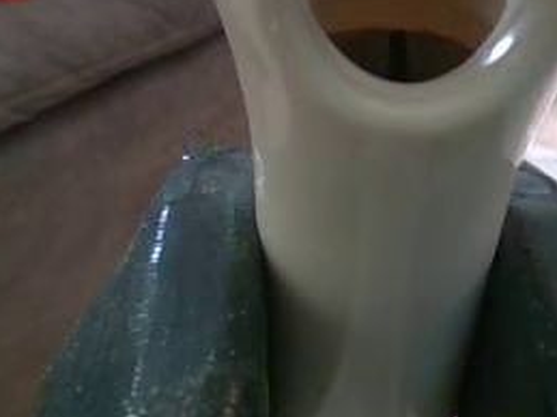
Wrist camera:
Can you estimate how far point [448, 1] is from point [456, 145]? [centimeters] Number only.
1.4
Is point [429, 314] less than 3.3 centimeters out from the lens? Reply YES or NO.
NO
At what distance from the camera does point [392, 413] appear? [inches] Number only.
3.3
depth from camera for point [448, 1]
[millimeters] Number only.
68
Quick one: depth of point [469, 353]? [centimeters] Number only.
8.4
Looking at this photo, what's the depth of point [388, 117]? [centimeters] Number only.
6.1
